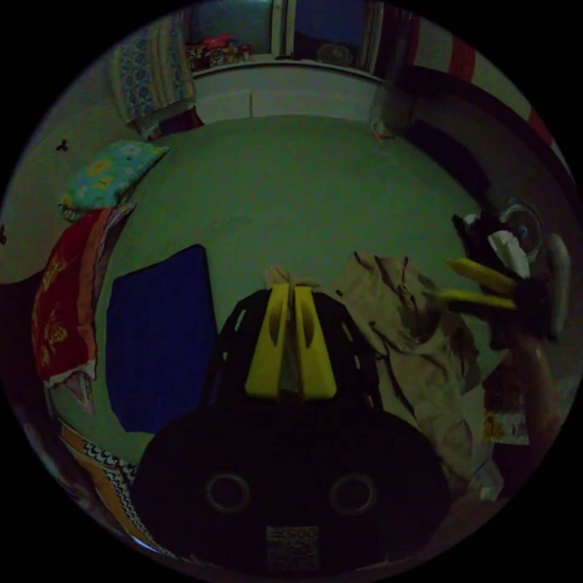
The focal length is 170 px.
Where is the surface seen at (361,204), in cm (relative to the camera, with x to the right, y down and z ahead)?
(19.4, -26.8, 42.9)

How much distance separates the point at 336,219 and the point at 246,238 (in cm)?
22.6

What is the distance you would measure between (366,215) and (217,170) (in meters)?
0.532

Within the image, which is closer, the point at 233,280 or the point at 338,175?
the point at 233,280

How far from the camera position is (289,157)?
1.669ft

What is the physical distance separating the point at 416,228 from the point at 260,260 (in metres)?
0.469

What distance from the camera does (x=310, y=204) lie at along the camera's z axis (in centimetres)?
41.1

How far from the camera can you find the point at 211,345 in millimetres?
266

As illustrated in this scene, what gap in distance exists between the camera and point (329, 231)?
1.256 ft

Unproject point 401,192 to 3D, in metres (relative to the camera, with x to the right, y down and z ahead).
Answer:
(0.390, -0.382, 0.479)

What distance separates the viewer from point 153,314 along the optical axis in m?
0.269

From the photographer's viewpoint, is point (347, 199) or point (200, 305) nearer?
point (200, 305)

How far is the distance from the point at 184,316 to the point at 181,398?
0.149 m

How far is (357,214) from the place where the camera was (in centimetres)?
41.3

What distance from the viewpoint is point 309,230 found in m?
0.377

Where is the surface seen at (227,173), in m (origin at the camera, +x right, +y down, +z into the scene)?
(-0.225, -0.421, 0.466)

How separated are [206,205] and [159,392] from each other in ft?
1.528

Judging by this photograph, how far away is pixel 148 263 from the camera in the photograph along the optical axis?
333 millimetres

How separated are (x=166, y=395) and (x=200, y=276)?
23.4 centimetres

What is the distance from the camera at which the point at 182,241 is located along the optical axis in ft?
1.162

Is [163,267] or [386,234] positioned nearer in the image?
[163,267]
